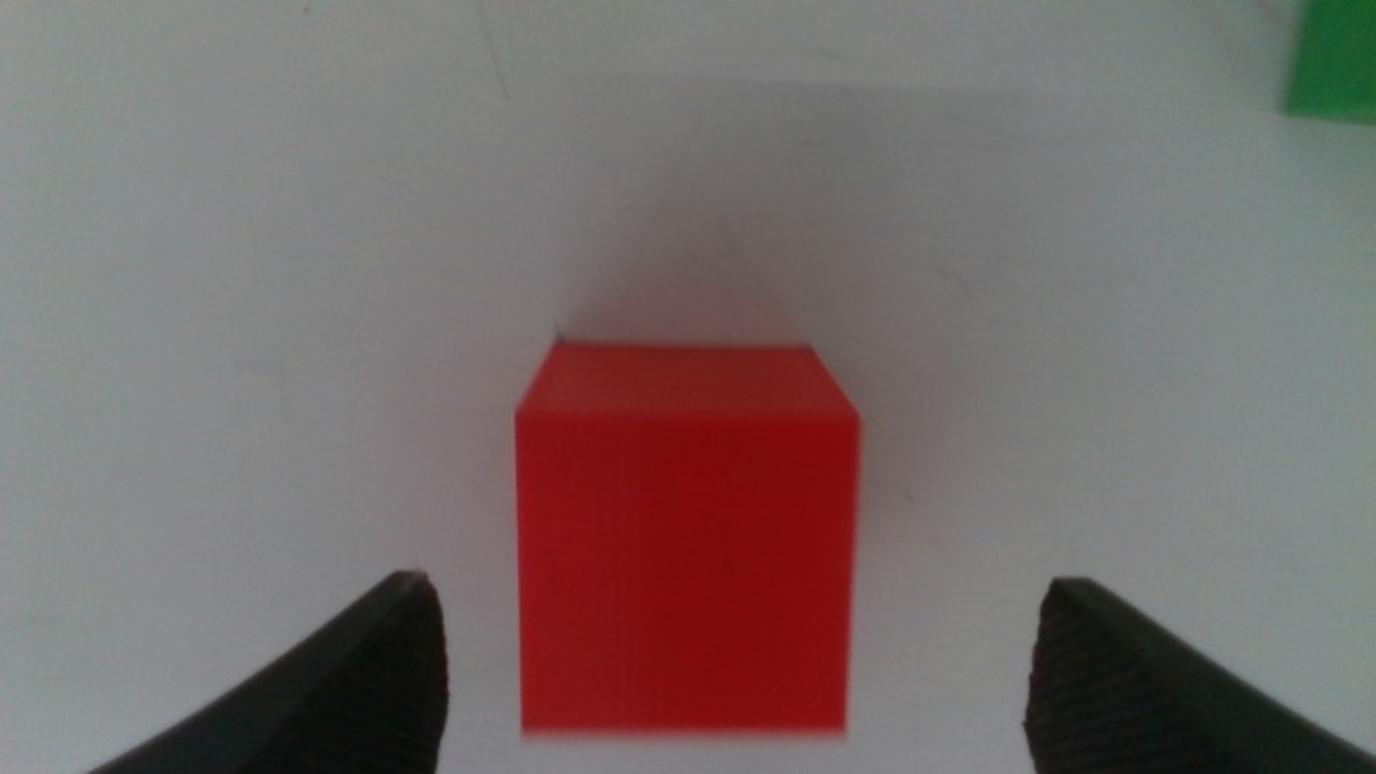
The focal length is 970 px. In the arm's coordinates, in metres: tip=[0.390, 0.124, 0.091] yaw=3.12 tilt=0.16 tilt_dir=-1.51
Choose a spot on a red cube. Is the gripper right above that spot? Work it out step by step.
Red cube: at (686, 536)
Where the gripper would land: (735, 558)
Gap right in the picture ≈ -0.008 m
Gap up in the picture ≈ 0.004 m
Picture right, in the arm's axes = (cos(yaw), sin(yaw)) = (cos(3.12), sin(3.12)) = (-1.000, 0.022)
Picture up, in the arm's axes = (-sin(yaw), cos(yaw)) = (-0.022, -1.000)
Move = gap right × picture right + gap up × picture up = -0.008 × (-1.000, 0.022) + 0.004 × (-0.022, -1.000) = (0.008, -0.004) m
Goal = tip + move = (0.390, 0.124) + (0.008, -0.004) = (0.398, 0.120) m
Distance to move = √(0.008² + (-0.004)²) = 0.009 m
Lined up (within 0.02 m)? 0.009 < 0.02, so yes
